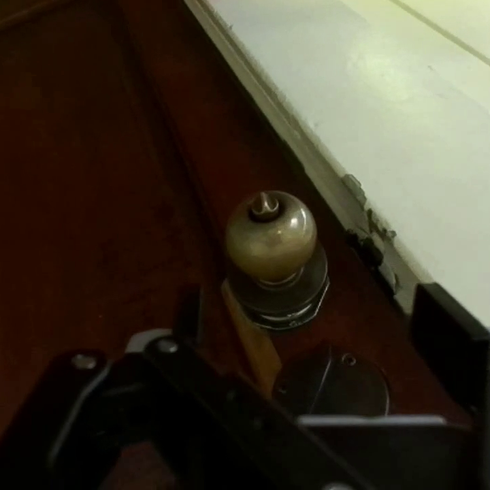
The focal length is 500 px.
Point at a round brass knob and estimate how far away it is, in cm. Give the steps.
Position in the image: (272, 225)
Endpoints: (239, 267), (303, 203)
Size in pixels = √((303 - 239)² + (267 - 203)²) = 91 px
Physical size ≈ 5.2 cm
Distance from the camera = focal length · physical size / size in pixels = 500 · 5.2 / 91 = 28.6 cm
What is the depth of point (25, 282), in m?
0.425
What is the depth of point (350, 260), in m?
0.339
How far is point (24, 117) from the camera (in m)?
0.612
